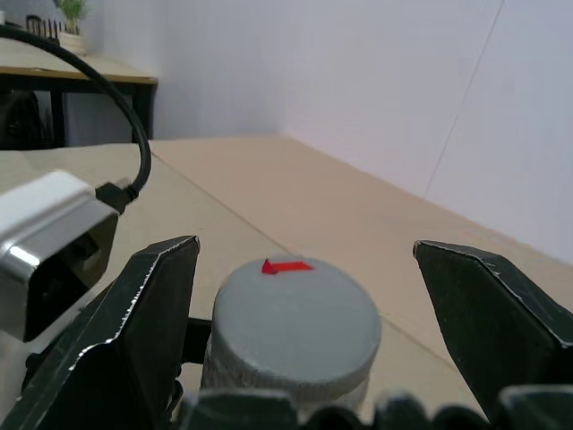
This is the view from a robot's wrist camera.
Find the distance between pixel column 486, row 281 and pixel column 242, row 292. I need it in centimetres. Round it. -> 6
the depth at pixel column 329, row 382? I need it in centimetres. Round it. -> 8
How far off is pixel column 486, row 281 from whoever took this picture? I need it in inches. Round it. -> 3
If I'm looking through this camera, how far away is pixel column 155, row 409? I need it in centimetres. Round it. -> 7
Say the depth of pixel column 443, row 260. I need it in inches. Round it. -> 3
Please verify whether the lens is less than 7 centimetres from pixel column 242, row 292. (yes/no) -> No
